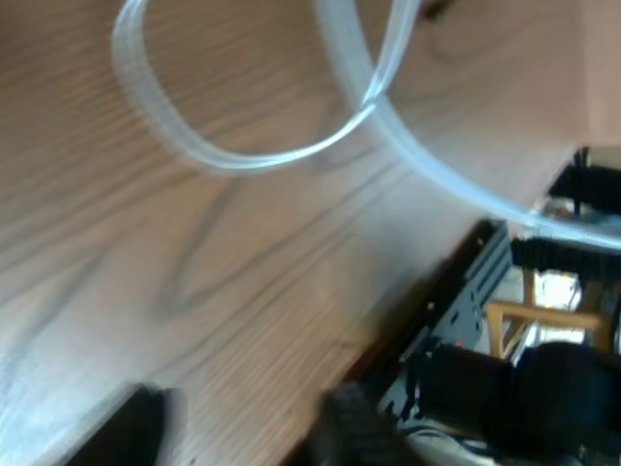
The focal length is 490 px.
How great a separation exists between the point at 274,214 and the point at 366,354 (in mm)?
159

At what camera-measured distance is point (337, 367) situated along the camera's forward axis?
0.372m

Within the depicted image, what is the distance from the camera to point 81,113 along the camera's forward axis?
207 mm

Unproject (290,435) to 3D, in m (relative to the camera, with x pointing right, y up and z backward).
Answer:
(-0.014, -0.141, -0.339)

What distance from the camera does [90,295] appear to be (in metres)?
0.217

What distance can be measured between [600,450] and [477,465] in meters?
0.094

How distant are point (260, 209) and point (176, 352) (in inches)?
3.84

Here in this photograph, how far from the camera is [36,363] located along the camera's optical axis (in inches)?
7.91

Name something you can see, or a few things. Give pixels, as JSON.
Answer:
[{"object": "white cable", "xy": [217, 157]}]

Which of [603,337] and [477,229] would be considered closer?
[477,229]

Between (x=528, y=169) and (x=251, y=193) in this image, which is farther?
(x=528, y=169)

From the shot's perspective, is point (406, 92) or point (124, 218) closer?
point (124, 218)

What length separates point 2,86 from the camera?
181 millimetres

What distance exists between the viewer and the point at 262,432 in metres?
0.315

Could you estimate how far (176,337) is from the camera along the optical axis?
25.7cm

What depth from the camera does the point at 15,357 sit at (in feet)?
0.635

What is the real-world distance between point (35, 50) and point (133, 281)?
0.112 metres

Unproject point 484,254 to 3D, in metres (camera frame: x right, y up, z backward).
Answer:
(0.169, -0.022, -0.505)
